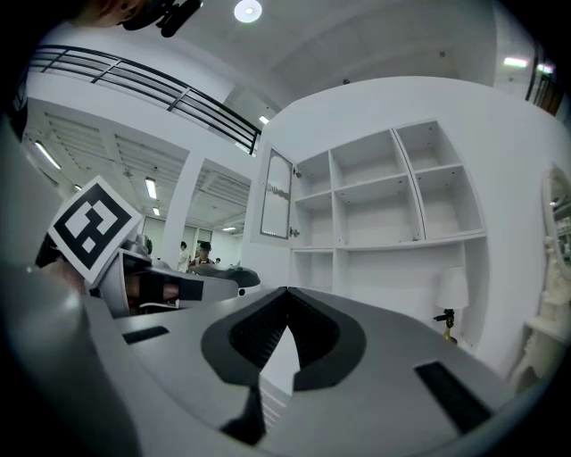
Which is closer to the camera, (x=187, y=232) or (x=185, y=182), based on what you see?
(x=185, y=182)

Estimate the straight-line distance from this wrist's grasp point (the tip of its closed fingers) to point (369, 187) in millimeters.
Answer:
745

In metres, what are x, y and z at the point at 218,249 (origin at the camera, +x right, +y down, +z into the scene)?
(-3.108, 1.161, 5.599)

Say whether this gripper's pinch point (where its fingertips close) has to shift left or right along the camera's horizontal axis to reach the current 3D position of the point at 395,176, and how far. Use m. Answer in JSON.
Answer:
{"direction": "right", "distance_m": 0.520}

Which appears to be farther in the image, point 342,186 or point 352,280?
point 342,186

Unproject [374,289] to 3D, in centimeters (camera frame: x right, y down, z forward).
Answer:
(50.7, 38.6, 66.1)

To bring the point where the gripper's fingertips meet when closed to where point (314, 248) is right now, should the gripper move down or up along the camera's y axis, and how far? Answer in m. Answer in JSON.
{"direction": "down", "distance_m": 0.084}

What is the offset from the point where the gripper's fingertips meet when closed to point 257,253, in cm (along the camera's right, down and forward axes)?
(-33.3, 28.1, 138.1)

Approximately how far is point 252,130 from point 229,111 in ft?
2.104

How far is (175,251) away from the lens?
1194 mm

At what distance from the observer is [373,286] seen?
0.668 meters

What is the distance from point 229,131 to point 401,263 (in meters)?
2.986

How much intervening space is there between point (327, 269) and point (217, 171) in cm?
201.1

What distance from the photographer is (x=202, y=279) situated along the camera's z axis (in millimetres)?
113

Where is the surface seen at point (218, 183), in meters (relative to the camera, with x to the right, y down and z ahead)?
(-1.343, -0.781, 2.388)

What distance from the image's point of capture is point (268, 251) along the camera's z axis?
136.1cm

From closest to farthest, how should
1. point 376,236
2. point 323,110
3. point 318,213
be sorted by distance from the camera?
1. point 376,236
2. point 318,213
3. point 323,110

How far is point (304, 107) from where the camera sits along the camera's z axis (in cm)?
161.2

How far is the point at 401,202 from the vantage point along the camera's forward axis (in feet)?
2.168

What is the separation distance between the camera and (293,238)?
849 millimetres

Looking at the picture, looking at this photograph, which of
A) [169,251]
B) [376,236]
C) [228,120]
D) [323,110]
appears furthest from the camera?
[228,120]

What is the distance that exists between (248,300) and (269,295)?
1.9 centimetres

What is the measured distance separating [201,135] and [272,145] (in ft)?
4.864

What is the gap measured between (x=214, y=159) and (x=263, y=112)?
9.691 ft

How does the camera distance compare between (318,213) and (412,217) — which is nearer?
(412,217)

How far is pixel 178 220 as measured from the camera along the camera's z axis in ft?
4.158

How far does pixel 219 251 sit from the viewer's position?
221.06 inches
